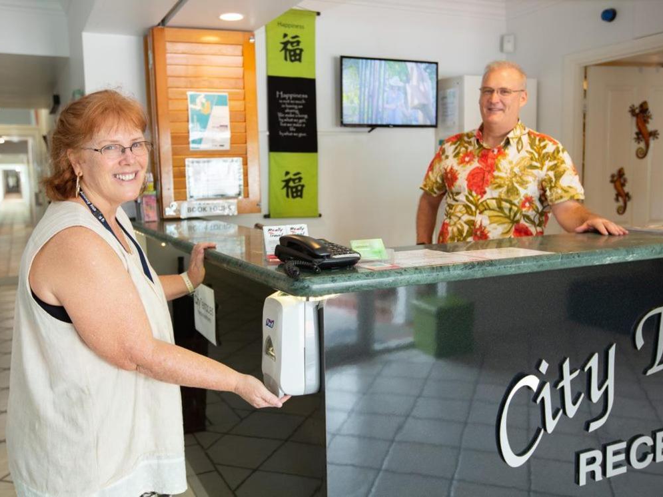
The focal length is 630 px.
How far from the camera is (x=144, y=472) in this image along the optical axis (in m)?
1.53

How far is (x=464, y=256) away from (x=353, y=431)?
533 mm

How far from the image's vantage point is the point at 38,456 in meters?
1.44

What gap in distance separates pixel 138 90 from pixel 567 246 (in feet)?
9.59

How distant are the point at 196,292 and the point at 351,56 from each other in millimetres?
3184

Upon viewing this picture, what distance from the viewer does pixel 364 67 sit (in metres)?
4.91

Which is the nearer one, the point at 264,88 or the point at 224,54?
the point at 224,54

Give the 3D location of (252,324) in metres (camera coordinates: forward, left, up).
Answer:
(1.86, 0.23, -0.23)

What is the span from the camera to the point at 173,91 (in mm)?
3658

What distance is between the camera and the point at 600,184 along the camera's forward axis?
5.27 meters

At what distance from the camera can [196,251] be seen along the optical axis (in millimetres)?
2044

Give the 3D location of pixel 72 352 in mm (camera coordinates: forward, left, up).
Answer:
(1389, 574, -231)

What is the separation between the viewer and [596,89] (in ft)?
16.9

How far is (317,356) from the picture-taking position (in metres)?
1.42

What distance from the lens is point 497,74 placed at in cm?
270

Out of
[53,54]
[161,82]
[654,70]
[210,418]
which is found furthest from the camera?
[654,70]

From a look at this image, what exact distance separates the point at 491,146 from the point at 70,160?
1.89 metres

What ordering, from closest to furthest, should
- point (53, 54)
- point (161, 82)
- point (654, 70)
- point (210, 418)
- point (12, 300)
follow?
point (210, 418) < point (161, 82) < point (53, 54) < point (654, 70) < point (12, 300)

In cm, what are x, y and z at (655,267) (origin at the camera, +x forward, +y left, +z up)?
(194, -99, -6)

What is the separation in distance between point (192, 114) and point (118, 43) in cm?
64

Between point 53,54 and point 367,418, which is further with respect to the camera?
point 53,54

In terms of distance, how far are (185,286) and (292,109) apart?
2960mm

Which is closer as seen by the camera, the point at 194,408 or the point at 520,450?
the point at 520,450
